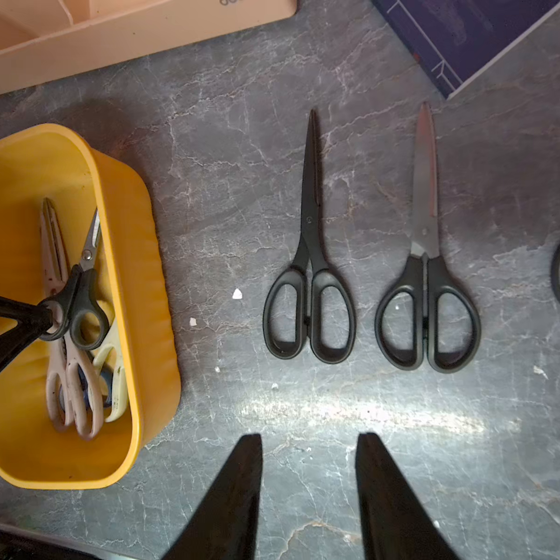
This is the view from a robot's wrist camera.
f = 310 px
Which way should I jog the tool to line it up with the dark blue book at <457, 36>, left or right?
My answer: right.
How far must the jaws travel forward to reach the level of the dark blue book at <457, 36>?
About 182 mm along the axis.
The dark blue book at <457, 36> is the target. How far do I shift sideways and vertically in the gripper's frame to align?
Move the gripper 96 mm right and 127 mm up.
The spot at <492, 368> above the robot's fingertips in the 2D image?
Yes.
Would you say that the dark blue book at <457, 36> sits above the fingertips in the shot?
Yes.
